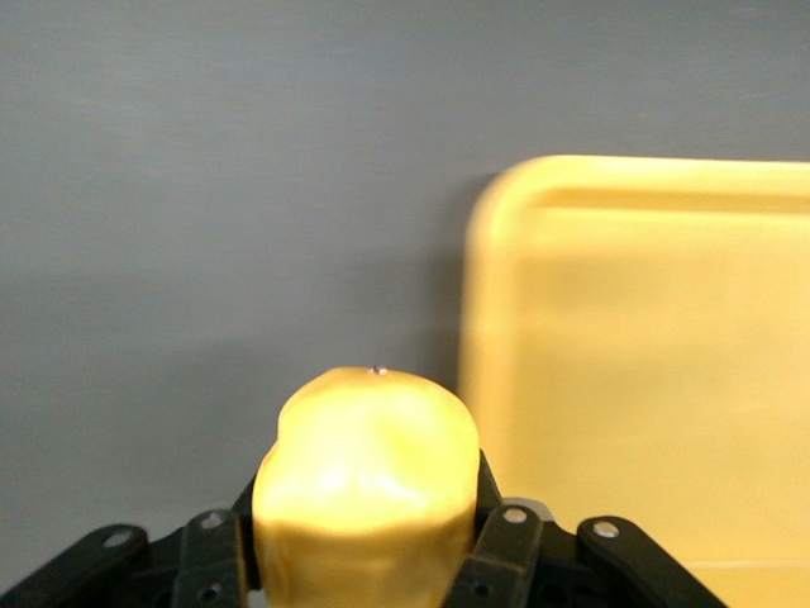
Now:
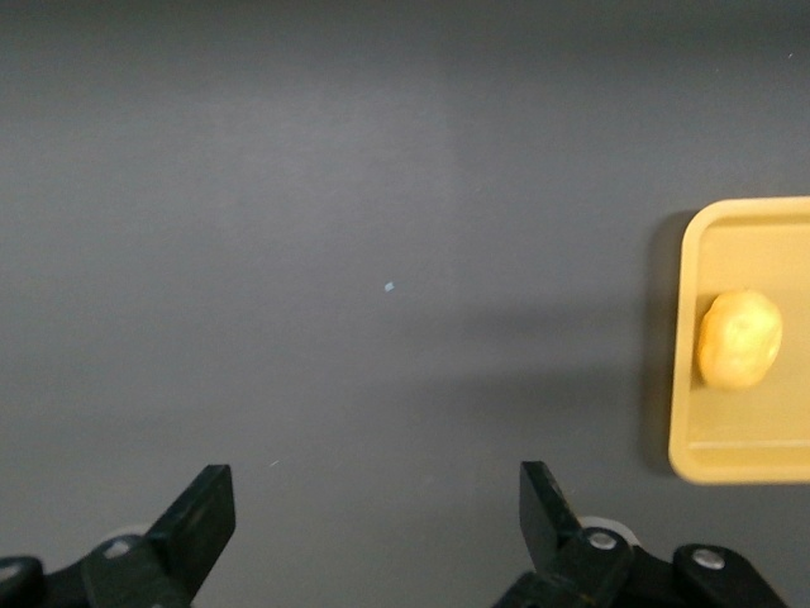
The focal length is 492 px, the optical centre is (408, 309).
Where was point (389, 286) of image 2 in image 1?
out of view
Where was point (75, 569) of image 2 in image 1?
on the gripper
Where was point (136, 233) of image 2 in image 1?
out of view
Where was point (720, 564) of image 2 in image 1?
on the gripper
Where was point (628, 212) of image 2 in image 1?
[382, 152]
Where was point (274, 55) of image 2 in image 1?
out of view
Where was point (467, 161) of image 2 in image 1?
[56, 23]
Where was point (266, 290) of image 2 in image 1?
out of view
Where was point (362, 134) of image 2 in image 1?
out of view
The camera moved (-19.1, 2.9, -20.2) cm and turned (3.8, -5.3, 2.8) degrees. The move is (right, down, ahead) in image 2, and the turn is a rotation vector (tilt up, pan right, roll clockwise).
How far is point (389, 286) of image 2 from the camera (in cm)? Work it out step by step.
Same point in image 1: out of view, so can't triangulate
Depth by eye ~ 45.7 cm
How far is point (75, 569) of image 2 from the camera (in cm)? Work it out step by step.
Same point in image 1: it moves with the camera, so can't triangulate
Depth by eye ~ 10.7 cm
